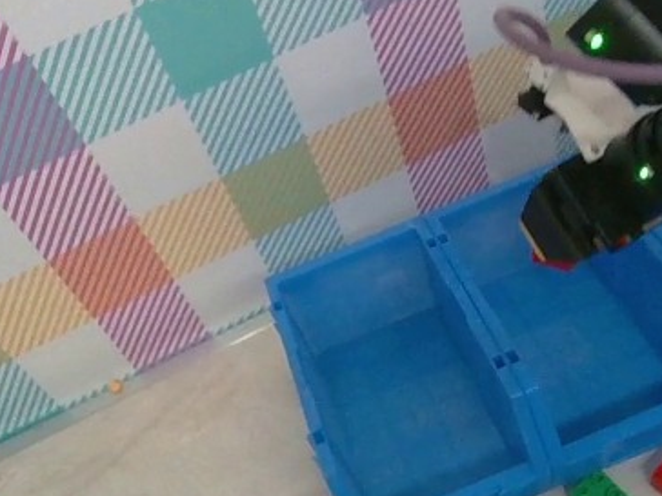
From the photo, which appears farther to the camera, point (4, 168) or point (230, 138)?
point (230, 138)

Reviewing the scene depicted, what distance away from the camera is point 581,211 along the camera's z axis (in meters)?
0.446

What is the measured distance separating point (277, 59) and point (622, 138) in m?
0.306

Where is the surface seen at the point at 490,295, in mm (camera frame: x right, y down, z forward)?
(155, 46, 693)

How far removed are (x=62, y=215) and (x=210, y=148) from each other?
0.142 meters

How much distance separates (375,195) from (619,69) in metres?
0.411

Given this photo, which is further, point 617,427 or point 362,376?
point 362,376

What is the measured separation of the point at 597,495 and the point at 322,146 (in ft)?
1.272

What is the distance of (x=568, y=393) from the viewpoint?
1.977ft

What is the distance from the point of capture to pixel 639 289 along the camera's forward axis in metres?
0.594

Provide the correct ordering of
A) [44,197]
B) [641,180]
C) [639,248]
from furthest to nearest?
[44,197] > [639,248] > [641,180]

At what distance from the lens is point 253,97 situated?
24.88 inches

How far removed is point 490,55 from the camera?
0.695 m

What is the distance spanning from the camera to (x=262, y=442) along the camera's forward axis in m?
0.660

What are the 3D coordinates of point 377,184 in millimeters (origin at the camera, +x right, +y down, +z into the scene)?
(49, -66, 744)

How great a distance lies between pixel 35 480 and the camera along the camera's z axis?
2.293 ft

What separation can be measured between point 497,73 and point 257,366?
380 mm

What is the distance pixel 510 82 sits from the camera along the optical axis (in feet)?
2.382

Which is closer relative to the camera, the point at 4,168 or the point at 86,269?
the point at 4,168

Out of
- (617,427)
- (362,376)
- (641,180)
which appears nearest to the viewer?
(641,180)

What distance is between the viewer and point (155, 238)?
0.684m

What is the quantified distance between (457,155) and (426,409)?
0.918 feet

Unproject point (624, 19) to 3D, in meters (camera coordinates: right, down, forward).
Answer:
(0.150, -0.117, 0.359)
